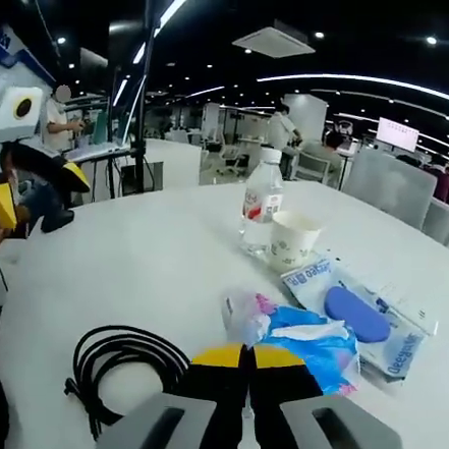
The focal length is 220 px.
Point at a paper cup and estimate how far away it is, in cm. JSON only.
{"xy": [293, 236], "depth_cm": 30.6}
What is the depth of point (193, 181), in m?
2.139
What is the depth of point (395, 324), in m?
0.243
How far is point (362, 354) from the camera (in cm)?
20.1
